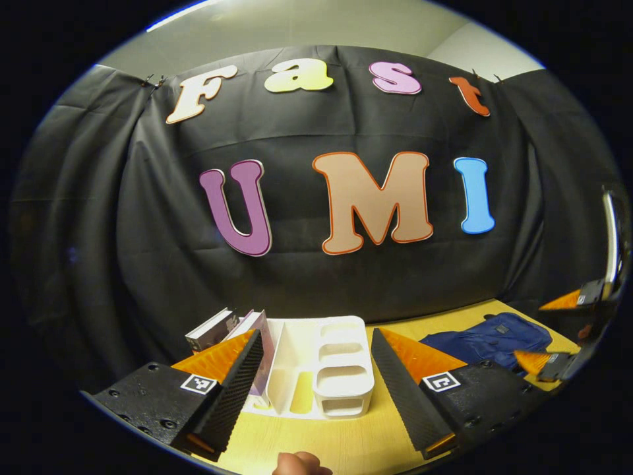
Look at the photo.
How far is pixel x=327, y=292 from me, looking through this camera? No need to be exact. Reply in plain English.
Pixel x=327, y=292 sits 627 millimetres from the camera.
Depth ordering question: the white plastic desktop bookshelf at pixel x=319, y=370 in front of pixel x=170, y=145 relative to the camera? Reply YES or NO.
YES
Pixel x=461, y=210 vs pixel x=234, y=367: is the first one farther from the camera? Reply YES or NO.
YES
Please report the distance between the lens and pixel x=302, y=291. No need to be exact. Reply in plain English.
The estimated depth of pixel x=302, y=291 from the camera is 631 millimetres.
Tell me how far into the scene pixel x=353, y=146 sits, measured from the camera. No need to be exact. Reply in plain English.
The range from the camera to pixel x=353, y=146 is 577 millimetres.
